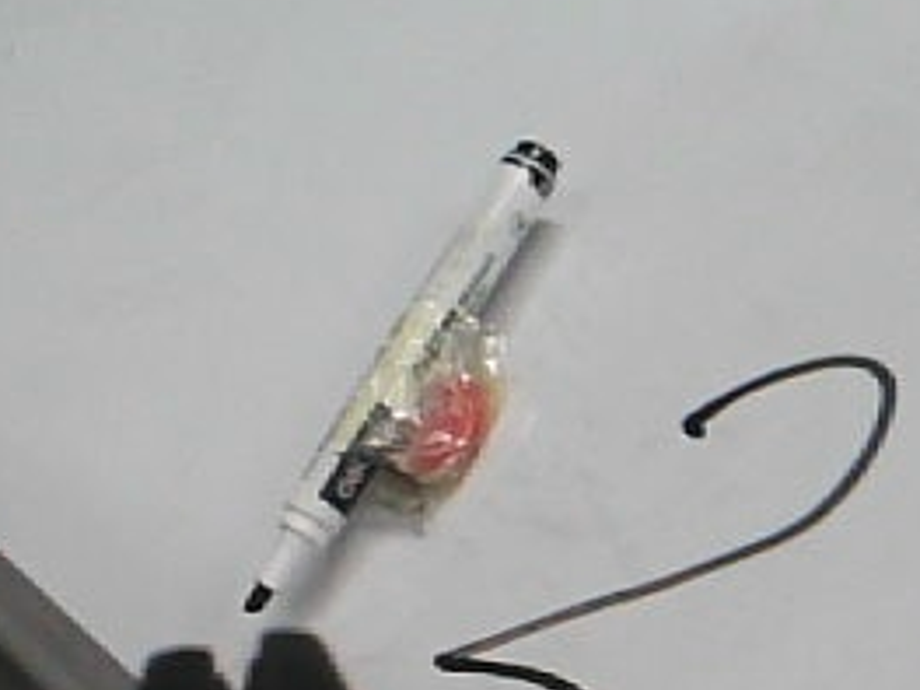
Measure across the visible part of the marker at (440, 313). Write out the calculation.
Real size ~ 14.3 cm
Edges: (251, 610), (545, 149)
Apparent size = sqrt((545 - 251)**2 + (610 - 149)**2) = 547 px
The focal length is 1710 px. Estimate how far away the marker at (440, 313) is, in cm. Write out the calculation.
Depth = focal length * real size / apparent size = 1710 * 14.3 / 547 = 44.7 cm
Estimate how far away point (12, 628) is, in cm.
48.7
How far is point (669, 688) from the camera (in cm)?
34.7
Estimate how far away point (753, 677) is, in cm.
33.7
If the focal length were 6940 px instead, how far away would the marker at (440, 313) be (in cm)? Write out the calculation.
Depth = focal length * real size / apparent size = 6940 * 14.3 / 547 = 181.4 cm
